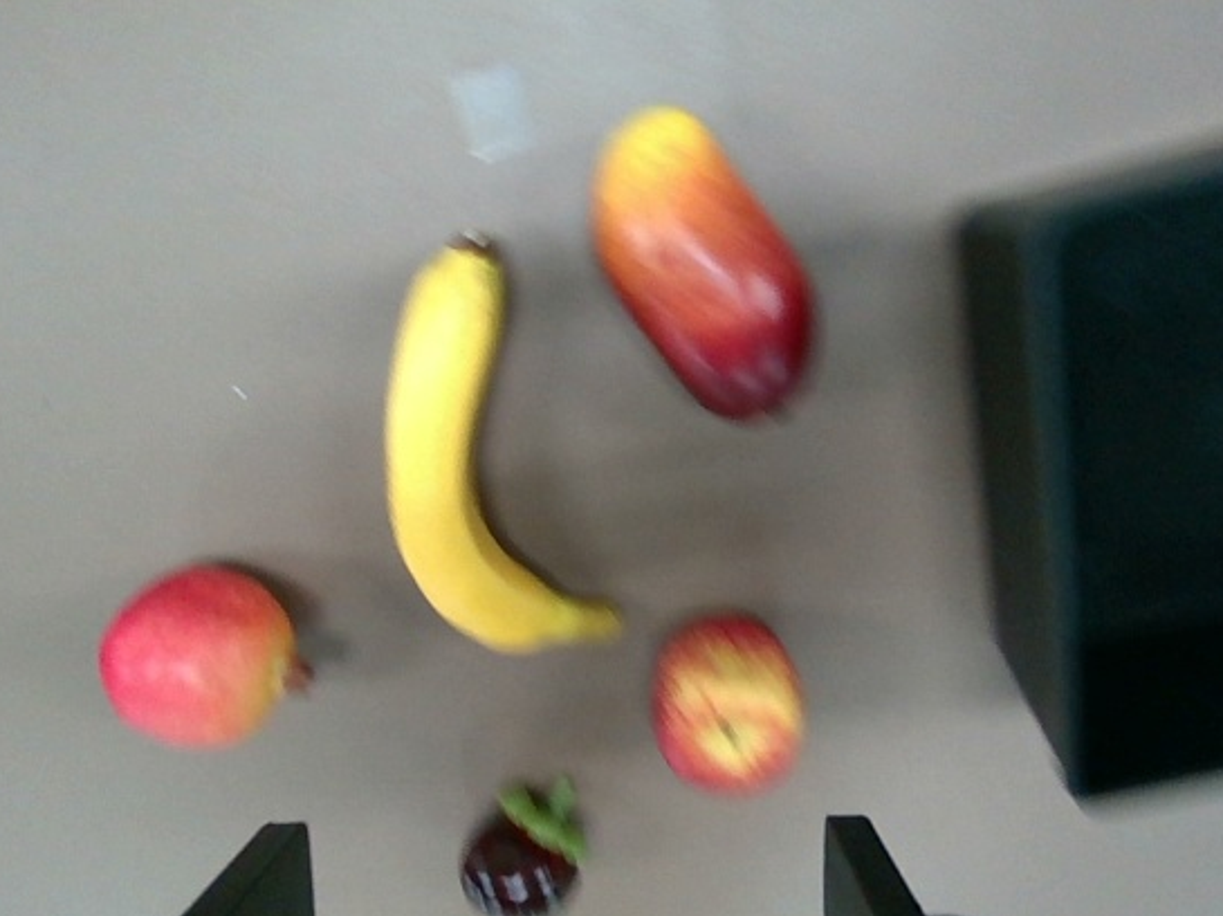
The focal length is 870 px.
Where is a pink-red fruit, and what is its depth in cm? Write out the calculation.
Position in the image: (198, 654)
Opposite edges: (170, 574), (230, 743)
Size in pixels = sqrt((230 - 170)^2 + (743 - 574)^2) = 179 px
Real size ≈ 7.9 cm
Depth = focal length * real size / size in pixels = 870 * 7.9 / 179 = 38.4 cm
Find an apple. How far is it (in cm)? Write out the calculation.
Position in the image: (728, 703)
Opposite edges: (721, 614), (734, 793)
Size in pixels = sqrt((734 - 721)^2 + (793 - 614)^2) = 179 px
Real size ≈ 8.0 cm
Depth = focal length * real size / size in pixels = 870 * 8.0 / 179 = 38.9 cm
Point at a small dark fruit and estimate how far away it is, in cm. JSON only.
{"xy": [521, 863], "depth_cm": 42.9}
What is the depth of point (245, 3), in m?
0.318
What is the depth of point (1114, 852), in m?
0.492
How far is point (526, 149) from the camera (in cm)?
34.0
